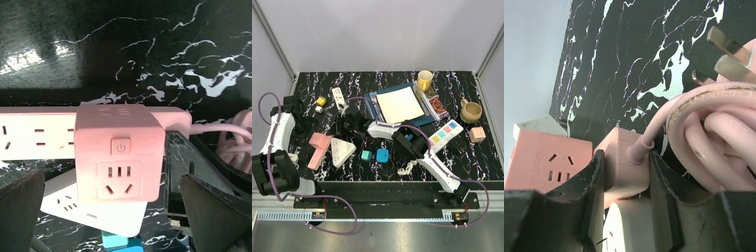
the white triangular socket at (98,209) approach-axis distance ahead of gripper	4.0 cm
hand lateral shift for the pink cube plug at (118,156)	right by 0.3 cm
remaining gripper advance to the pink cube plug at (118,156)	1.0 cm
